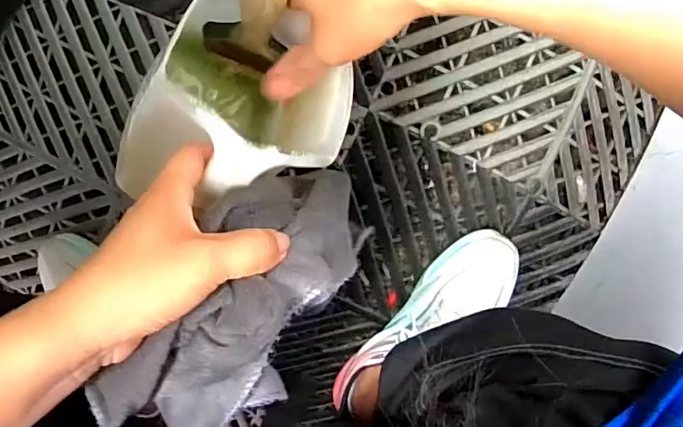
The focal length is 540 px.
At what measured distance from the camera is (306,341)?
0.589 m

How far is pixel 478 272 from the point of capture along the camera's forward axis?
53.5 centimetres

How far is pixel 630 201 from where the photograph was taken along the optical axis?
533mm

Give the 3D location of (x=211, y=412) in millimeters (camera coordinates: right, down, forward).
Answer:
(-64, 109, 273)

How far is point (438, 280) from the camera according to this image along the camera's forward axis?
21.29 inches

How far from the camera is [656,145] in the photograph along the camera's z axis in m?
0.517

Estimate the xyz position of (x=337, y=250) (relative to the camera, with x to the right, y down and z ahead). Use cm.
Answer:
(-0.2, 2.1, 30.5)

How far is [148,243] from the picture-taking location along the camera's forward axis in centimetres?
22.6

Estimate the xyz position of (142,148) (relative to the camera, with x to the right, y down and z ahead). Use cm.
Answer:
(-13.5, -4.4, 34.7)

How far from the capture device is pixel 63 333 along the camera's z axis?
0.659ft

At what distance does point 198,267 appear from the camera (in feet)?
0.754

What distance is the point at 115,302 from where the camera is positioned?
8.27 inches
